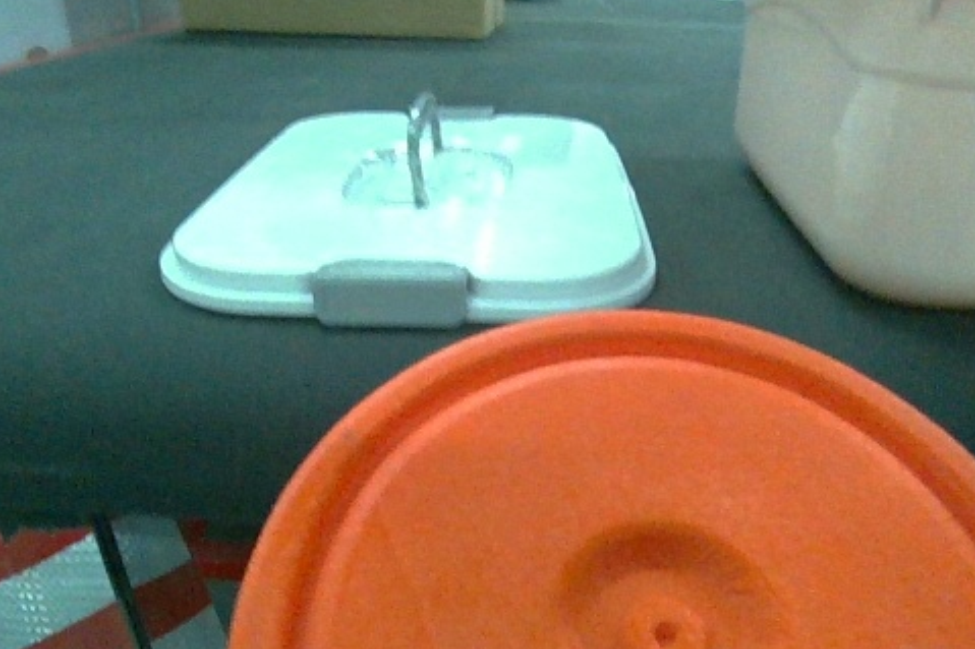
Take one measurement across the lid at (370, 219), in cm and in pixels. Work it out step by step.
Actual size ≈ 23.8 cm
Opposite edges: (183, 223), (641, 214)
Size in the image = √((641 - 183)² + (223 - 214)²) = 458 px
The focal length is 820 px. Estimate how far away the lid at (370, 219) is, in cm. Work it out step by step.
Depth = focal length · actual size / size in the image = 820 · 23.8 / 458 = 42.6 cm
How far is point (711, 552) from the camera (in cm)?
7.4
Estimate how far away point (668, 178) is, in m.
0.551
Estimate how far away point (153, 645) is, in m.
0.768
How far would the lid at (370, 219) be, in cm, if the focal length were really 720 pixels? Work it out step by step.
Depth = focal length · actual size / size in the image = 720 · 23.8 / 458 = 37.4 cm
